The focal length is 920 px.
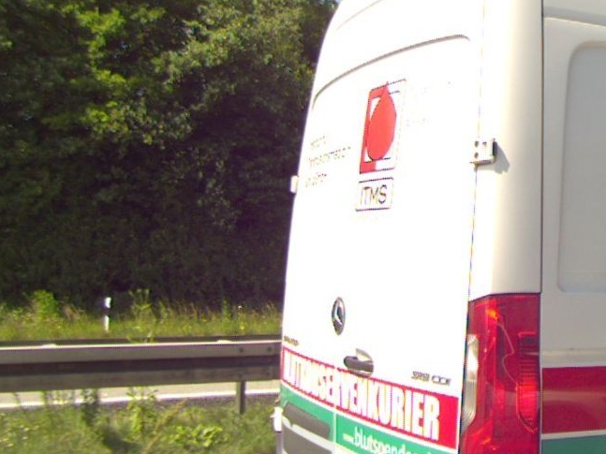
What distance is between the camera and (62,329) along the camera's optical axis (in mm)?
24379

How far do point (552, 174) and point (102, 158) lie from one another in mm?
29764

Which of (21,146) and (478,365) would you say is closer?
(478,365)

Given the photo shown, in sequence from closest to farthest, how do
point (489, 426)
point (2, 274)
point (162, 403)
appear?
point (162, 403) → point (489, 426) → point (2, 274)

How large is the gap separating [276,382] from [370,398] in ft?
0.89

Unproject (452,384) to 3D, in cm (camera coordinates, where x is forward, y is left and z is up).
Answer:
(255, -42, -42)

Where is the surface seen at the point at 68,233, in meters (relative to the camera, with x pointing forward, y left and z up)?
(28.76, 6.62, -0.23)

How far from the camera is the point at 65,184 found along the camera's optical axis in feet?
96.9

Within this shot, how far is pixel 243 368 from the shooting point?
231cm

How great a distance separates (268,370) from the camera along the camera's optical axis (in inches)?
94.0

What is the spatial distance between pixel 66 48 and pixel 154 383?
2798 cm

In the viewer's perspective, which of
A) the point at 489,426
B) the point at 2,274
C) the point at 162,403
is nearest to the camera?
the point at 162,403

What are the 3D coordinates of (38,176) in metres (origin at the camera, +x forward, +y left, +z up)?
(27.60, 7.10, 1.31)

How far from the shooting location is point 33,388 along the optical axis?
2.21m

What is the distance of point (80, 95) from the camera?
94.4 ft

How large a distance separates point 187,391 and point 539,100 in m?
1.23

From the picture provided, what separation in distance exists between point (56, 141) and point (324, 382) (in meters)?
26.9

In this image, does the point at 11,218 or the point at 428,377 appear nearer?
the point at 428,377

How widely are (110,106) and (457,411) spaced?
85.8 ft

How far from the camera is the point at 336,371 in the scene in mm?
2464

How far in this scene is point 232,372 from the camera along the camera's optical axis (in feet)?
7.70

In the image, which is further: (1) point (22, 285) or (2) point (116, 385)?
(1) point (22, 285)

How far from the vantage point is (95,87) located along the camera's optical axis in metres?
32.7
